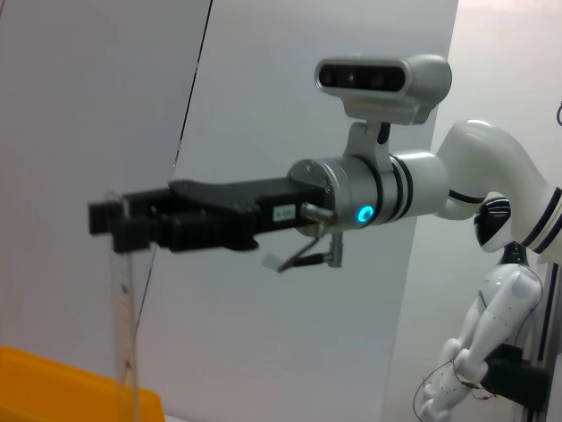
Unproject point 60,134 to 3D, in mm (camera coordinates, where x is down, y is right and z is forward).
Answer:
(-87, -251, 622)

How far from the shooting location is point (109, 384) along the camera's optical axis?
512 millimetres

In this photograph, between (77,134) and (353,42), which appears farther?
(353,42)

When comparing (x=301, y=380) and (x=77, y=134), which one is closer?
(x=77, y=134)

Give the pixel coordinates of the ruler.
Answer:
[125, 337]

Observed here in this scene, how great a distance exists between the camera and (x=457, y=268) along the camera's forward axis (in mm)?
2514

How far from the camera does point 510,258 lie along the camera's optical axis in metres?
2.013

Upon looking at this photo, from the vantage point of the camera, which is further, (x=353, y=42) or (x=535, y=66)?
(x=535, y=66)

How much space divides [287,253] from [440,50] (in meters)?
0.384

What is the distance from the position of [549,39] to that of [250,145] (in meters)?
2.312

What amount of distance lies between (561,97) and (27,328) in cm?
259.1

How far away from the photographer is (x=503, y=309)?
1866 mm

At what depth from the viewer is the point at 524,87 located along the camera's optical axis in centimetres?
261.8

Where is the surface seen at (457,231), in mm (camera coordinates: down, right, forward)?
(94, 815, 2544)

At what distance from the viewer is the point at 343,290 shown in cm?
81.5

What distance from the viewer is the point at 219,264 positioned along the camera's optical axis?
2.804 feet

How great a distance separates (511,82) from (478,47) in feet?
0.779

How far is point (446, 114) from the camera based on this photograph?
2.671 m
